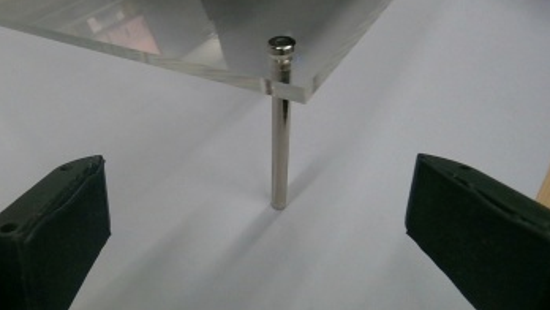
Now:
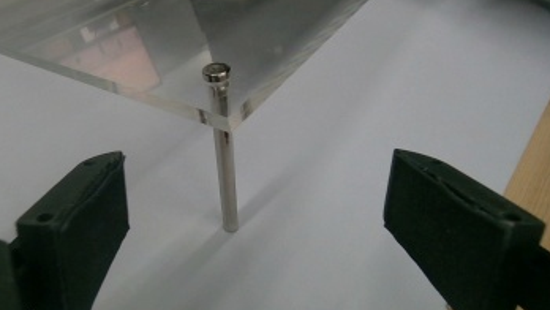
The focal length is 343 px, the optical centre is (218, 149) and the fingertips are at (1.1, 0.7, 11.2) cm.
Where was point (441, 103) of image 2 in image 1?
[477, 81]
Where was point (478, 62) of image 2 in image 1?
[514, 39]
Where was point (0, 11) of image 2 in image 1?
out of view
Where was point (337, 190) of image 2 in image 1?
[379, 168]
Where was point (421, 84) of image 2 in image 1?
[455, 62]
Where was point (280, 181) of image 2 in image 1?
[324, 159]
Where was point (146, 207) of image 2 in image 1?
[192, 185]
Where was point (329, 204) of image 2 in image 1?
[373, 182]
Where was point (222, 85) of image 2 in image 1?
[286, 58]
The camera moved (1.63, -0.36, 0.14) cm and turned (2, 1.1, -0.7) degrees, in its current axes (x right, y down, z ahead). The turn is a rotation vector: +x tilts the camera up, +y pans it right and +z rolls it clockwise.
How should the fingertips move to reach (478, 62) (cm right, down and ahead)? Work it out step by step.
Same point in image 1: (514, 39)
Lens distortion: small
With the camera's turn undone = (514, 39) rotated by (-2, -1.1, 0.7) degrees = (501, 57)
Disparity in x = 501 - 478 = 23 px
Pixels from centre = 501 - 218 = 283 px
Depth = (focal length * move right - pixels from centre * move ahead) / disparity = (343 * 1.63 - 283 * 0.14) / 23 = (559.09 - 39.62) / 23 = 519.47 / 23 = 22.6 cm
Right of the camera ~ 17.3 cm
Down from the camera ~ -5.8 cm
Offset = (right, down, depth) - fingertips = (17.3, -5.8, 22.6) - (1.1, 0.7, 11.2) = (16.2, -6.5, 11.4) cm
Is that point where the fingertips would close? no
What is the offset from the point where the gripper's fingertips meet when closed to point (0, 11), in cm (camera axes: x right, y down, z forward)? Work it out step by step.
Same point in image 1: out of view, so can't triangulate
Depth by eye ~ 23.3 cm
Right of the camera ~ -14.9 cm
Down from the camera ~ -9.5 cm
Offset = (right, down, depth) - fingertips = (-14.9, -9.5, 23.3) - (1.1, 0.7, 11.2) = (-16.0, -10.2, 12.1) cm
Is that point where the fingertips would close? no
